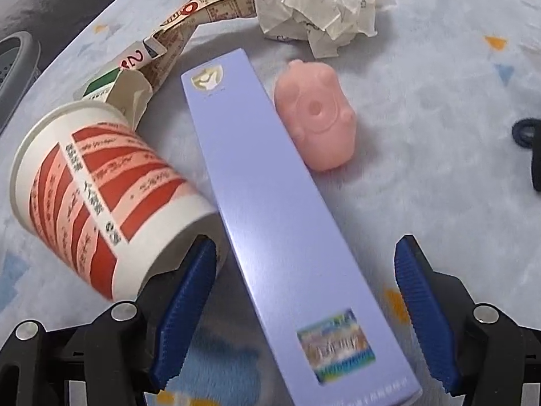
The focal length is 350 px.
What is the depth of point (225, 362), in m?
0.122
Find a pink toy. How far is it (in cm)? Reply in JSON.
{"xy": [314, 109], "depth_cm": 14.7}
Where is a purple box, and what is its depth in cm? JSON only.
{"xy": [348, 377], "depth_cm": 7.7}
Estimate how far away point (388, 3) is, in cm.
23.1
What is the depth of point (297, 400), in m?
0.075
